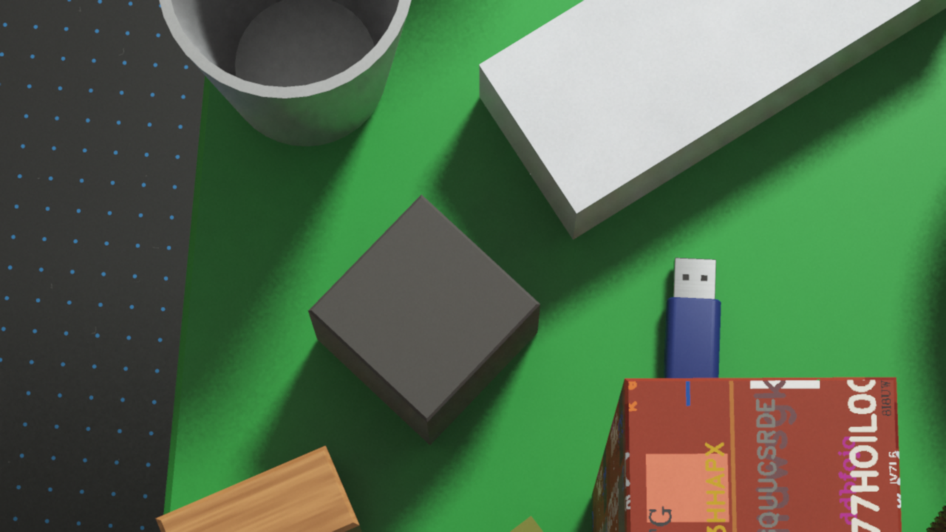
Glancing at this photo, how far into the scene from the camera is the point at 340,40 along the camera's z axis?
85.8 centimetres

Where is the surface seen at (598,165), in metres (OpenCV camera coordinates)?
(0.035, -0.028, 0.819)

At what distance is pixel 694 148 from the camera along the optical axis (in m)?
0.831

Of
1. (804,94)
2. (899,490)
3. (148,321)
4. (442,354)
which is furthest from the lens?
(148,321)

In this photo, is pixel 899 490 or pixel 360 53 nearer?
pixel 899 490

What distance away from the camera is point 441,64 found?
0.861 meters

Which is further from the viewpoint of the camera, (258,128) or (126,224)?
(126,224)

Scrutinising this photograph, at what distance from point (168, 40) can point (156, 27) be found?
10 millimetres

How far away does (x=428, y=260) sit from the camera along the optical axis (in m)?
0.803

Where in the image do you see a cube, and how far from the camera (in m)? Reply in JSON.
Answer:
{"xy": [425, 319], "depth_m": 0.800}

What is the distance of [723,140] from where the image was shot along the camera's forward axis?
847 mm

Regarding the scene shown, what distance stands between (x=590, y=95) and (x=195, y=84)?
2.822ft

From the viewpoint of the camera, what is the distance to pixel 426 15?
0.864 meters

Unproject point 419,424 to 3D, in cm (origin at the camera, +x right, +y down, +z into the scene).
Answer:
(-1.5, 4.4, 81.4)

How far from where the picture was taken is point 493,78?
82.4 cm

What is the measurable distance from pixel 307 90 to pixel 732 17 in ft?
0.443

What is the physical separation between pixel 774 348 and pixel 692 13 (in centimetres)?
10.0

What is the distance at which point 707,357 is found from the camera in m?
0.834
